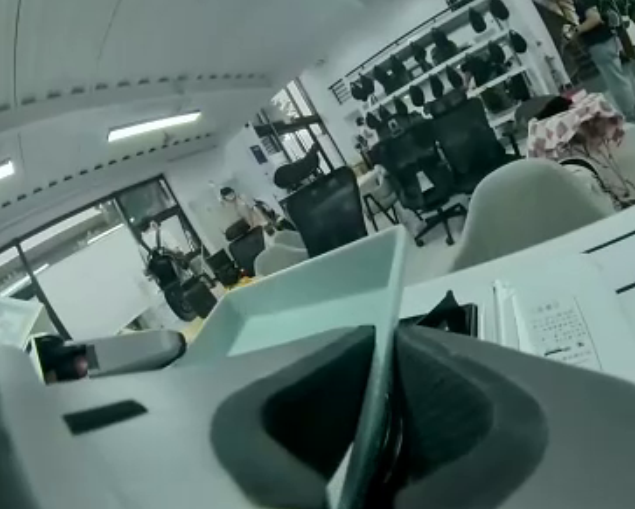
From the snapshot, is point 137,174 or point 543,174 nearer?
point 543,174

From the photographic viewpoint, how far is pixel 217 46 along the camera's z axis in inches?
90.57

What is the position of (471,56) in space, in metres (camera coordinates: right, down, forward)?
(1.414, -1.884, 1.781)

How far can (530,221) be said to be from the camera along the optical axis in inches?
19.55

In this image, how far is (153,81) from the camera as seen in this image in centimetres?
231.6

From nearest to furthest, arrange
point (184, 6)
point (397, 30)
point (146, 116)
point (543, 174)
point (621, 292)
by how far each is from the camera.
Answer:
point (621, 292), point (543, 174), point (184, 6), point (146, 116), point (397, 30)

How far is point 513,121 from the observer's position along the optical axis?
1763mm

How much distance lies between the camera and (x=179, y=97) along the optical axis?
261.2 cm

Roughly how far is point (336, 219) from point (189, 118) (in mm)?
2657

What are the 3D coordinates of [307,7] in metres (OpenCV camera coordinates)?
(-0.279, -2.703, 2.217)

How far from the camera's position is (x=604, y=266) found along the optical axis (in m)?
0.167

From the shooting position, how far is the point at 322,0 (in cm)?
216.9

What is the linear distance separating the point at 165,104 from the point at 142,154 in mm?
1387

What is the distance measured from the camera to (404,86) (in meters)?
2.261

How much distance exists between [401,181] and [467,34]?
1884 mm

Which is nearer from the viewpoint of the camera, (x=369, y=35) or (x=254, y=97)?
(x=254, y=97)

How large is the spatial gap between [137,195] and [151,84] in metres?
1.984

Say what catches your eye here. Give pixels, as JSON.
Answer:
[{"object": "wall", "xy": [371, 387]}]
